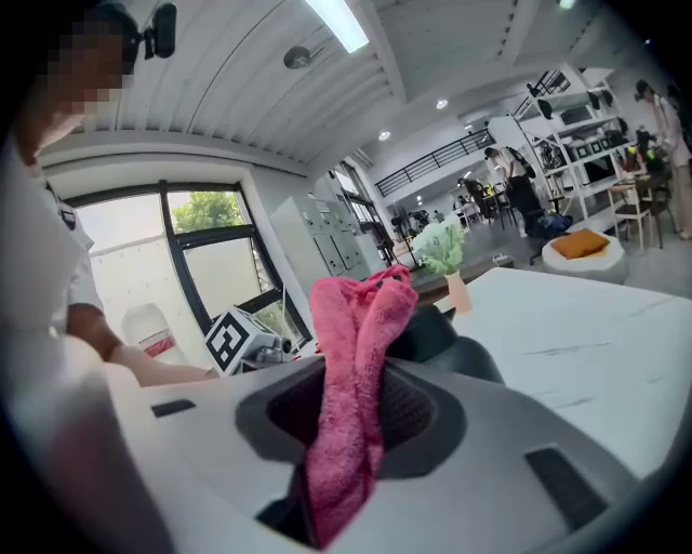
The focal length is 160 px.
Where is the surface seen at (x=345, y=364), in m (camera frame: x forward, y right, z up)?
(0.082, -0.004, -0.048)

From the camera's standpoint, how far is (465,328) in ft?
1.246

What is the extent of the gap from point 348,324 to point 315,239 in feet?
4.912

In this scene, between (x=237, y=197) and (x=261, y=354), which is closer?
(x=261, y=354)

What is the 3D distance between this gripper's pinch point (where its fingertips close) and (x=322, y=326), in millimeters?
25

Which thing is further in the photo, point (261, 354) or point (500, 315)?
point (500, 315)

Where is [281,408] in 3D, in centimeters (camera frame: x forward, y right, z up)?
(5.9, -3.2, -6.1)

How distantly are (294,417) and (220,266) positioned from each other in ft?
6.230

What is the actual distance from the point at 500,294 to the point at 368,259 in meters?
1.952

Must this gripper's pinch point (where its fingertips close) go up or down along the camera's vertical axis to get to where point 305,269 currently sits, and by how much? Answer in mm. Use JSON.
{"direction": "up", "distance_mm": 109}

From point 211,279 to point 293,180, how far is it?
6.090 ft

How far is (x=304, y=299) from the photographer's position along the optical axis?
5.770 ft

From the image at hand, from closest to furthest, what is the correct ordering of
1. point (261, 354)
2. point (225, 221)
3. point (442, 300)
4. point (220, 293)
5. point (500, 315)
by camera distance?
point (261, 354) < point (500, 315) < point (442, 300) < point (220, 293) < point (225, 221)

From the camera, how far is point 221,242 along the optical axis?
1.454 meters

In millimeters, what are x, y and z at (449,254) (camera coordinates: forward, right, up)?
(434, 281, 60)

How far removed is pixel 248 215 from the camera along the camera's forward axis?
1.722 m

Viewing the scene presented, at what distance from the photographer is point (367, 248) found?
2.421 metres

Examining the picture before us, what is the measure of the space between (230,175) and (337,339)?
93.95 inches

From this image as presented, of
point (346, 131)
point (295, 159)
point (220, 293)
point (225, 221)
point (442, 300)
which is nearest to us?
point (442, 300)

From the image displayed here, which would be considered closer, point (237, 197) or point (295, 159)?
point (237, 197)

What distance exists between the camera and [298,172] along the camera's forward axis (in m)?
2.325

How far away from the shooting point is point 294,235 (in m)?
1.546

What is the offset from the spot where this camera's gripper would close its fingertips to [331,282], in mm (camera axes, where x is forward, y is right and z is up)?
(9, -8, 48)

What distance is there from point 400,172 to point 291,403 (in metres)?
5.959

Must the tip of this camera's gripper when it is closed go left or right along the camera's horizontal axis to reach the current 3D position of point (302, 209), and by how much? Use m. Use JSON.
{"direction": "left", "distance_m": 0.485}

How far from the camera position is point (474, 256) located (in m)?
2.309

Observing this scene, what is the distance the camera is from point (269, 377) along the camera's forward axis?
0.064 metres
